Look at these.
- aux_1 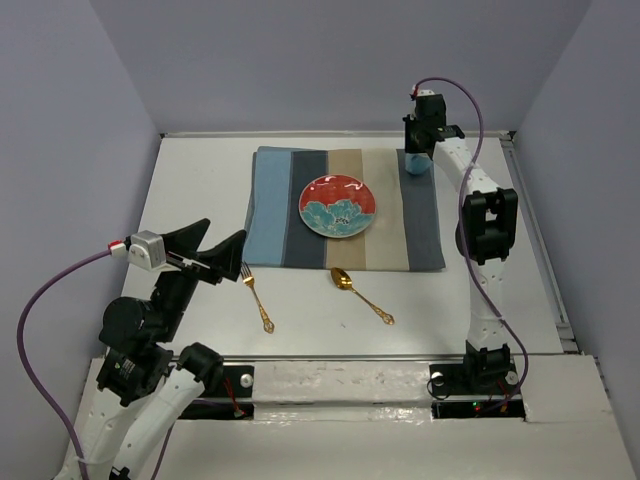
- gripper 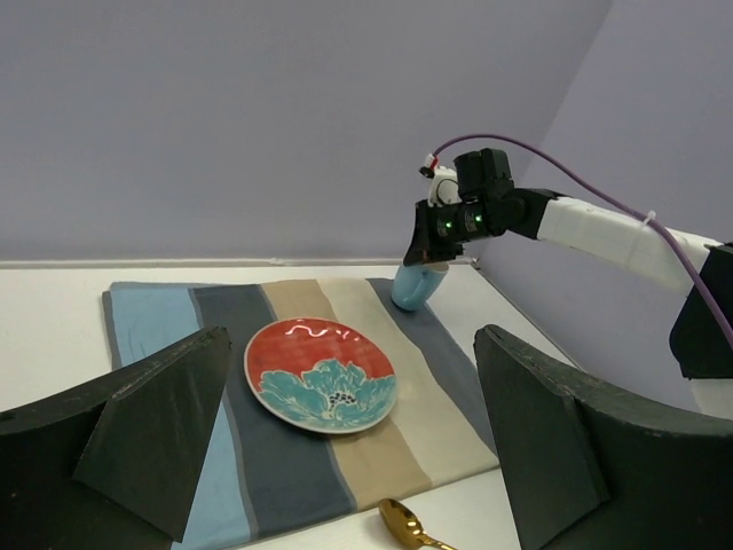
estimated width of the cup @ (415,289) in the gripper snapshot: 8.4 cm
